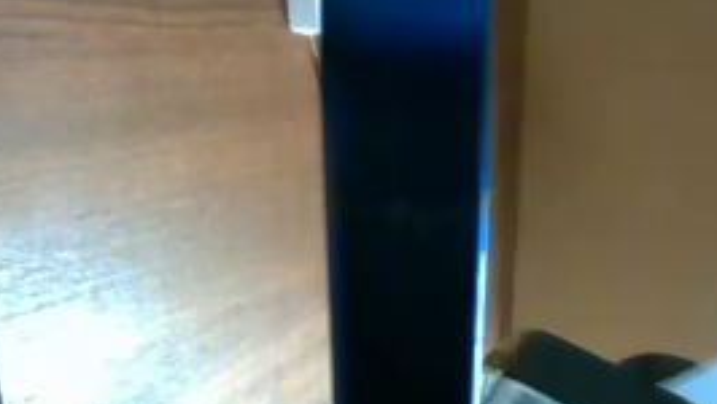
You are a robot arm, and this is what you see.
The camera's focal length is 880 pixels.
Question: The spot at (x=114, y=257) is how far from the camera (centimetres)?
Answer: About 48.9cm.

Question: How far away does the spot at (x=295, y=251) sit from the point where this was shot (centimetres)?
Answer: About 63.7cm from the camera.

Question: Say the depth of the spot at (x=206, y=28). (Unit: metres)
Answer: I'd say 0.530m.

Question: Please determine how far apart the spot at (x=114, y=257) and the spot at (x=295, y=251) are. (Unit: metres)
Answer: Close to 0.172m.

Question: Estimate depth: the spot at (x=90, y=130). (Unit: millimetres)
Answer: Approximately 465mm.

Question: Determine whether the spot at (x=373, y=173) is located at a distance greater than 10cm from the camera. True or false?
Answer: False

